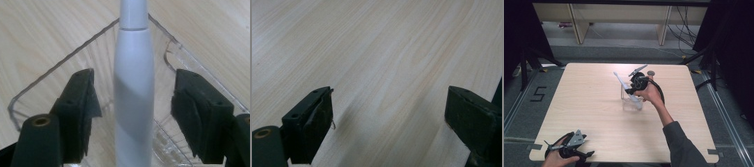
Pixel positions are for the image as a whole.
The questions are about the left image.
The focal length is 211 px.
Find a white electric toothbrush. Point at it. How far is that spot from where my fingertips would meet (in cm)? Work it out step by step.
Where the fingertips would meet: at (131, 83), depth ~ 11.2 cm
White electric toothbrush: at (133, 86), depth ~ 11.0 cm
Ahead = object depth - fingertip depth = 11.0 - 11.2 = -0.2 cm
Right of the fingertips ~ 0.1 cm
Down from the fingertips ~ 0.1 cm
Distance = sqrt(ahead**2 + right**2 + down**2) = sqrt((-0.2)**2 + 0.1**2 + 0.1**2) = 0.2 cm
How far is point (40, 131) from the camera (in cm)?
6.3
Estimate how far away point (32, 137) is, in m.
0.061
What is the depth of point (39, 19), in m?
0.259
